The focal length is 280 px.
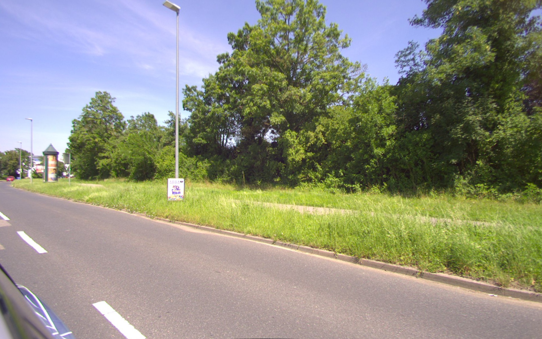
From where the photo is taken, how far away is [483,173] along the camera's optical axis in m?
14.3

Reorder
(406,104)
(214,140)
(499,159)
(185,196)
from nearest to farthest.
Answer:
1. (185,196)
2. (499,159)
3. (406,104)
4. (214,140)

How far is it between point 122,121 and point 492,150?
60.8 meters

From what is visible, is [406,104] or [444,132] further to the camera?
[406,104]

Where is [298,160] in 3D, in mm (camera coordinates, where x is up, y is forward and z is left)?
(632, 21819, -2488)

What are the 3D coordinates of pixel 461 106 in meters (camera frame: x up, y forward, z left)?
(3.20, 15.02, -10.39)

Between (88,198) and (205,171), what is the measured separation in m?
15.8

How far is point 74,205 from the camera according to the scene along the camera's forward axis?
1345 centimetres

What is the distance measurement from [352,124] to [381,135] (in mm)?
2096

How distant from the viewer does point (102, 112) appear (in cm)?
5247

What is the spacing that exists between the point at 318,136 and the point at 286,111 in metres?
5.05

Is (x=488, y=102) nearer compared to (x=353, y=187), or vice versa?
(x=488, y=102)

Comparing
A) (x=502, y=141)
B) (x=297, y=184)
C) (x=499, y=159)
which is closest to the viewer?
(x=502, y=141)

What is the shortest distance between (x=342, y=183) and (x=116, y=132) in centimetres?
5260

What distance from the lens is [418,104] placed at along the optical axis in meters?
19.1

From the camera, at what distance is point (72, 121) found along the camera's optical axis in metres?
54.6

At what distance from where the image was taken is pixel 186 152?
37846mm

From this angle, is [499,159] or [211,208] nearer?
[211,208]

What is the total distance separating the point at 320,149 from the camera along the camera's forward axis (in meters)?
22.7

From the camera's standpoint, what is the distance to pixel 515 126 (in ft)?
47.2

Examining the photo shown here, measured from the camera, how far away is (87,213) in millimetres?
10442

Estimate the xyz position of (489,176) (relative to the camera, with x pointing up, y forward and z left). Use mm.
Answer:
(-388, 14552, -11514)

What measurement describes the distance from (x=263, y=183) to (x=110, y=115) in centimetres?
4818
